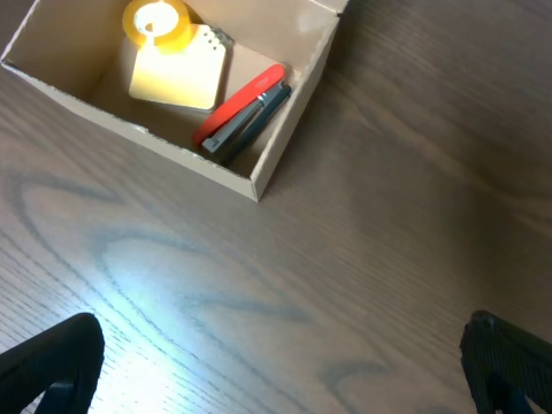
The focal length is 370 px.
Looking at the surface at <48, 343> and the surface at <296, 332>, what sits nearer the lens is the surface at <48, 343>.
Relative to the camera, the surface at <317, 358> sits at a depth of 0.325 meters.
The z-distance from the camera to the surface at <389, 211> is 0.342 meters.
